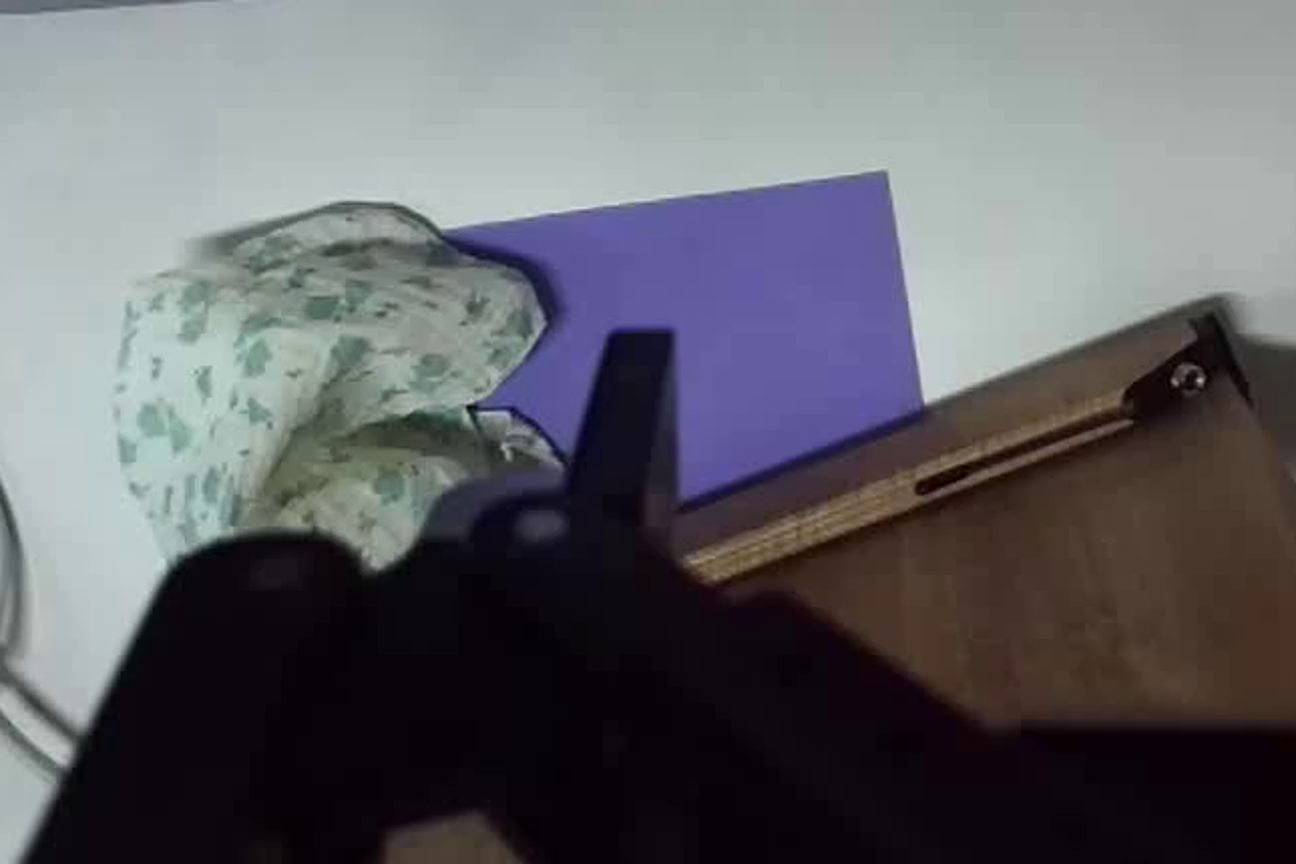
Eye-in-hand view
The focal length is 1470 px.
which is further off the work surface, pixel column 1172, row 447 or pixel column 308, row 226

Pixel column 1172, row 447.

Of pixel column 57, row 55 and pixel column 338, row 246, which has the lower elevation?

Pixel column 57, row 55.

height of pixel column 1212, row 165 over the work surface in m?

0.000 m.

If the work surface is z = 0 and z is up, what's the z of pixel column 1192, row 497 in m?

0.088 m.

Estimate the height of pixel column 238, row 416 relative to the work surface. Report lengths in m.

0.072 m.

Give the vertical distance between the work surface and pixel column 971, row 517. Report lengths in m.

0.056 m.

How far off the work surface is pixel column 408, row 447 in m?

0.035 m.

